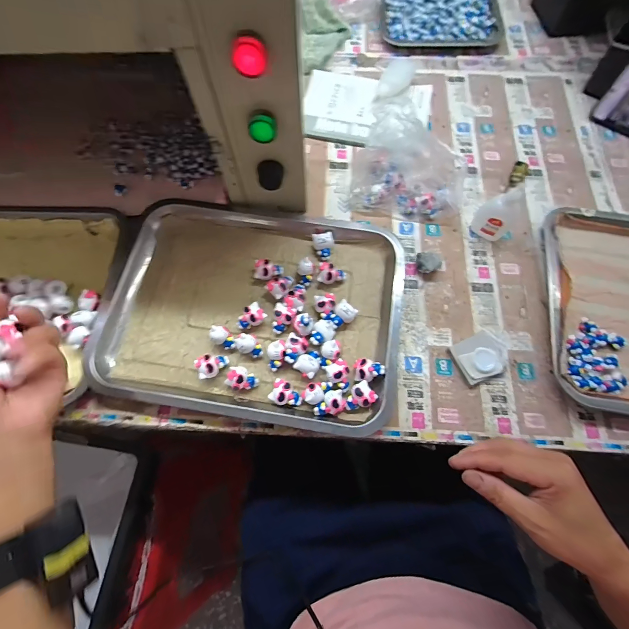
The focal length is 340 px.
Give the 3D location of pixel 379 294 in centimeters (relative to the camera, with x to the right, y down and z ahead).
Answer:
(8.3, -2.5, 42.5)

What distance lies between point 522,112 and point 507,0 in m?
0.265

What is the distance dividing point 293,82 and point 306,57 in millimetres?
312

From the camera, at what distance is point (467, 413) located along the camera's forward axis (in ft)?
1.242

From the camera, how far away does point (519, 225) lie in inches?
18.22

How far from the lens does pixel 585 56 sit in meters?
0.551

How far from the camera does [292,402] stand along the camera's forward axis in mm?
368

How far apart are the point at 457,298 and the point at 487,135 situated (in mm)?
269

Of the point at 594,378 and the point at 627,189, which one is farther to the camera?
the point at 627,189

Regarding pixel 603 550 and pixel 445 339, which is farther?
pixel 445 339

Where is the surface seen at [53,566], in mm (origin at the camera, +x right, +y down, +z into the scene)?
(-191, 184, 245)

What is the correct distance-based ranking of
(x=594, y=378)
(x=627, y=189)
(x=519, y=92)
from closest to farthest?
(x=594, y=378), (x=627, y=189), (x=519, y=92)

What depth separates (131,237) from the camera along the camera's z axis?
43.7 cm

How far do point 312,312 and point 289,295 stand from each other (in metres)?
0.036

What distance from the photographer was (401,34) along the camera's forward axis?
0.564 m

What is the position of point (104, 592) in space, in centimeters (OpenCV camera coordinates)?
(-28.7, 37.9, 45.7)

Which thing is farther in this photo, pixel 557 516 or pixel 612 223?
pixel 612 223

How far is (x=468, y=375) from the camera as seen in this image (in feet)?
1.268

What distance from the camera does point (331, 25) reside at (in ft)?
1.876

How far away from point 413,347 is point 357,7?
601mm

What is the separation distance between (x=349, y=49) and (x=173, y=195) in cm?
40.4

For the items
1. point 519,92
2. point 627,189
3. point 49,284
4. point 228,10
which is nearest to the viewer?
point 228,10

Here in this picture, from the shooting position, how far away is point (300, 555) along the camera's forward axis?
414 mm
